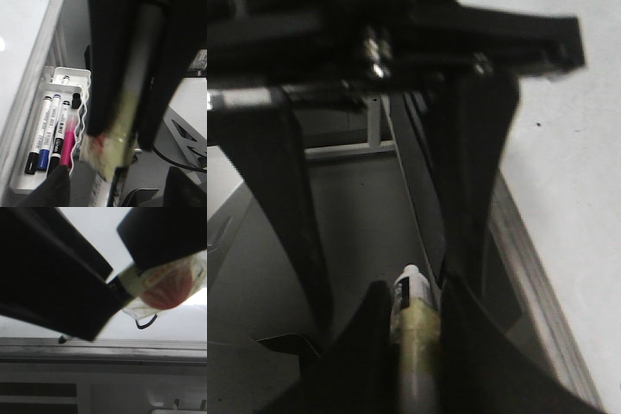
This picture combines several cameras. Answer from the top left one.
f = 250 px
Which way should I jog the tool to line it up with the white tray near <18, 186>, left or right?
Left for the white tray near <18, 186>.

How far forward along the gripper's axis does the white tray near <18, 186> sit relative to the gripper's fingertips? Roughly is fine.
21 centimeters more.

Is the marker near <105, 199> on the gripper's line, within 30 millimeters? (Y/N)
Y

